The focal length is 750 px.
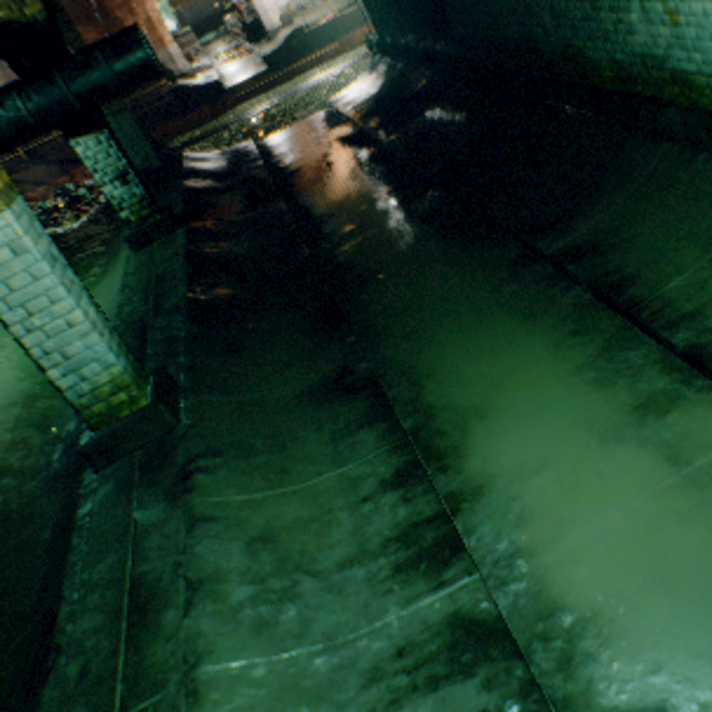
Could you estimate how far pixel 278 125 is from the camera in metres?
26.8

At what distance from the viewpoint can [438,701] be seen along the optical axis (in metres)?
3.24

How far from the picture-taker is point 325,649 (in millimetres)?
3634

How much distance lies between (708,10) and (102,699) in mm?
5269

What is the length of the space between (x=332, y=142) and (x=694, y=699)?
35.0ft

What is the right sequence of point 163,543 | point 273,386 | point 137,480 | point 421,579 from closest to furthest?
point 421,579 < point 163,543 < point 137,480 < point 273,386

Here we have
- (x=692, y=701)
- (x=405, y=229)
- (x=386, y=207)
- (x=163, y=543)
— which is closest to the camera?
(x=692, y=701)

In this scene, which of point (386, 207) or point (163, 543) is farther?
point (386, 207)

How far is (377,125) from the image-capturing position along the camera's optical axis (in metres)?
11.4

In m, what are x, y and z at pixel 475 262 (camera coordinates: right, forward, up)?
(1.09, 6.56, 0.86)

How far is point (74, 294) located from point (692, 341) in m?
3.91

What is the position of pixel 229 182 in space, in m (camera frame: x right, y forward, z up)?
(-1.98, 12.17, 2.85)

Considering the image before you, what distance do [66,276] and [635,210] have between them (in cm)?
413

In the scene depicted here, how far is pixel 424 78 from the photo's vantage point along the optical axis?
11328 mm

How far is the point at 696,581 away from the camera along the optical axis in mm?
3233

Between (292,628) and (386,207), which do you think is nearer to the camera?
(292,628)

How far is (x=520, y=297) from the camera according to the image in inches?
226

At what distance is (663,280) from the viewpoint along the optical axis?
480 cm

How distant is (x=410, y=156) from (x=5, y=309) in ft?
18.9

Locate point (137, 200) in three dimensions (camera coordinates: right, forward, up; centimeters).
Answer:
(-270, 972, 201)

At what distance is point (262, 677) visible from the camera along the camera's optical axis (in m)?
3.52

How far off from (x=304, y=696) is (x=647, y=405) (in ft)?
7.70

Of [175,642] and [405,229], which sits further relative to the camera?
[405,229]
